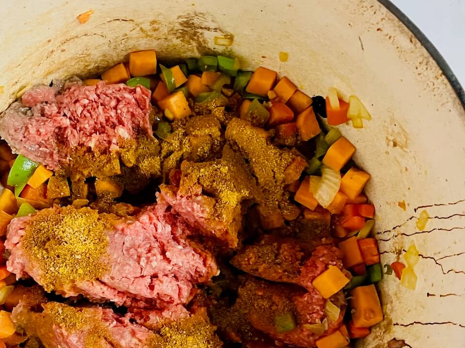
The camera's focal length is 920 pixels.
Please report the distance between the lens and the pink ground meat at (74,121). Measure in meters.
0.456
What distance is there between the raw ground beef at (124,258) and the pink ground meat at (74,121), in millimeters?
75
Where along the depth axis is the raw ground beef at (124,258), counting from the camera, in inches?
17.3
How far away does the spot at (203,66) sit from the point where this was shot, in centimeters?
47.7
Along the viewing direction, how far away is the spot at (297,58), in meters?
0.453
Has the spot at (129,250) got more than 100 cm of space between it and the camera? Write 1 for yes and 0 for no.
0
